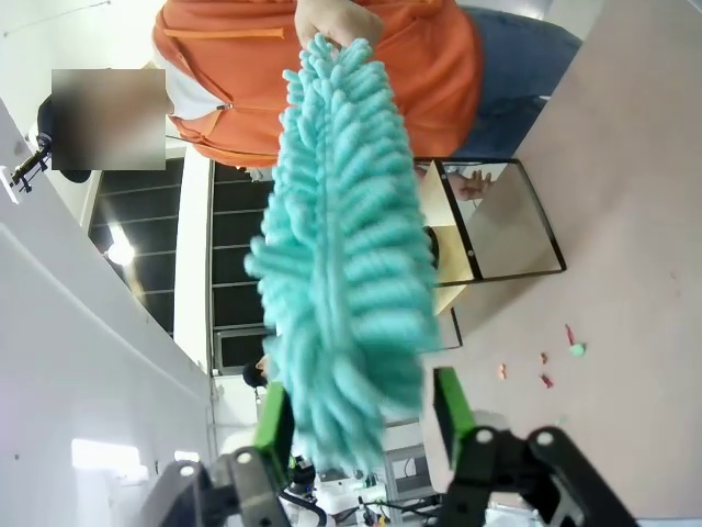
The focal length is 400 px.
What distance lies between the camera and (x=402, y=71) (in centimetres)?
57.1

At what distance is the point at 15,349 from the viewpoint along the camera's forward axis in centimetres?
149.5

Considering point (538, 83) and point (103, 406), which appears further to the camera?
point (103, 406)

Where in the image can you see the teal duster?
(342, 258)

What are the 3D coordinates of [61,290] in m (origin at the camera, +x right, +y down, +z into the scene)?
(-1.853, 0.119, 2.042)

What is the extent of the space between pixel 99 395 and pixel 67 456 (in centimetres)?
63.1

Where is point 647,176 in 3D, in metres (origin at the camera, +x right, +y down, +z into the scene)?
(0.337, -0.109, 0.350)

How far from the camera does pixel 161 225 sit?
226.90 inches

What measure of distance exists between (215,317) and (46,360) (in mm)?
4033

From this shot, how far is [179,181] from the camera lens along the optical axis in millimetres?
6036

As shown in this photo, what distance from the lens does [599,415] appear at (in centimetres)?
44.6

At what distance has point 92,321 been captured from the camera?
241.4cm

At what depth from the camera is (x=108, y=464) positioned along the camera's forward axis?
2187 mm

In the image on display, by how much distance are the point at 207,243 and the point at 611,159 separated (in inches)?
242.98

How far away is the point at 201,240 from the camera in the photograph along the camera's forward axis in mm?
5868

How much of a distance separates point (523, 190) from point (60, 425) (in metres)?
2.567

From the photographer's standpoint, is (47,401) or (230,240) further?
(230,240)
